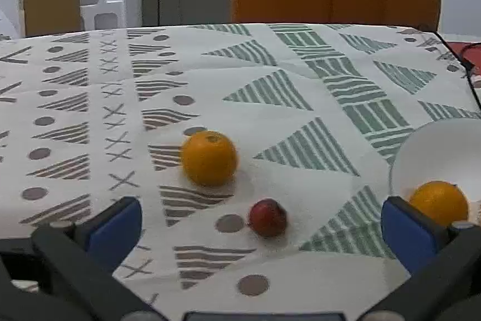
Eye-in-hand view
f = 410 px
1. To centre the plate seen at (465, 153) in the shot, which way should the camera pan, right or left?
right
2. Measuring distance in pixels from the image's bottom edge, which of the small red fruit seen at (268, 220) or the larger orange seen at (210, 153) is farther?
the larger orange
